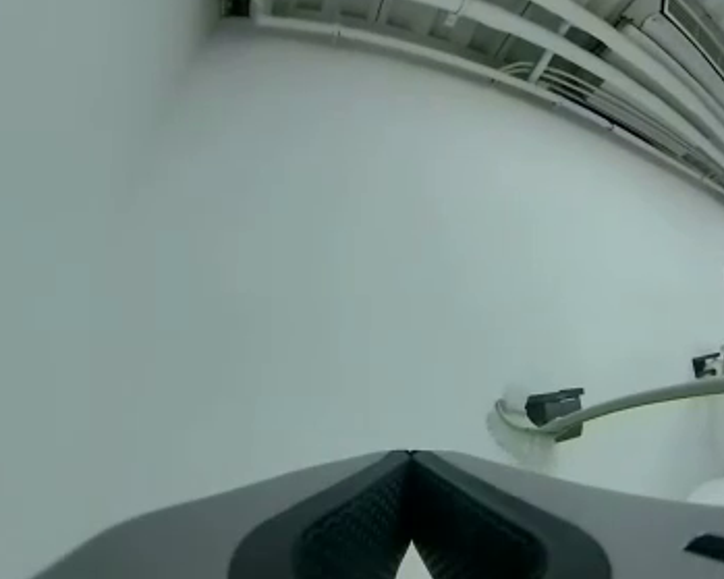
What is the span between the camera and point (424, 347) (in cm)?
75.2

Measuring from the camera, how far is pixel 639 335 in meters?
0.903

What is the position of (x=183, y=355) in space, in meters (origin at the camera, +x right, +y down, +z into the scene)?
(-0.394, 0.141, 0.653)

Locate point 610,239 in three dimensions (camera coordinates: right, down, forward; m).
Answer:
(1.038, -0.222, 1.059)

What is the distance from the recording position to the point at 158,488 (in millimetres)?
538

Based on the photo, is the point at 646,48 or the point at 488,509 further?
the point at 646,48

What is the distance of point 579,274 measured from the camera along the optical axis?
94.4cm

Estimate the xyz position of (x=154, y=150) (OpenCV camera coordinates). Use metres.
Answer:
(-0.623, -0.406, 0.831)

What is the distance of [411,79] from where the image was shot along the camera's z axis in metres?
1.178

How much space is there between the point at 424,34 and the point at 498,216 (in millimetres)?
1216

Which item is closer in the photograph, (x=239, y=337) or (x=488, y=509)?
(x=488, y=509)

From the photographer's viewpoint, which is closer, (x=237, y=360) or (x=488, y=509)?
(x=488, y=509)

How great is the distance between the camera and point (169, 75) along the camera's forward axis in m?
0.851

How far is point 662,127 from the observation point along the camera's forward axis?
142.2cm

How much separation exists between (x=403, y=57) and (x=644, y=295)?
150.0 cm

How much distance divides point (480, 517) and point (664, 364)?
143.7cm

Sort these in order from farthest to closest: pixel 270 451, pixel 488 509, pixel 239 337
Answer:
pixel 239 337 > pixel 270 451 > pixel 488 509

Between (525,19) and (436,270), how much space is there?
3.940 feet

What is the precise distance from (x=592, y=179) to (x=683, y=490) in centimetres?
143.5

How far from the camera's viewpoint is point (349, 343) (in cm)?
72.7

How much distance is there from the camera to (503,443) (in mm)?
685

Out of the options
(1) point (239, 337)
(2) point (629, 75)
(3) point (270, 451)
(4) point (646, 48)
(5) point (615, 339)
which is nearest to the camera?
(3) point (270, 451)

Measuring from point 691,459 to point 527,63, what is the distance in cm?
200.1
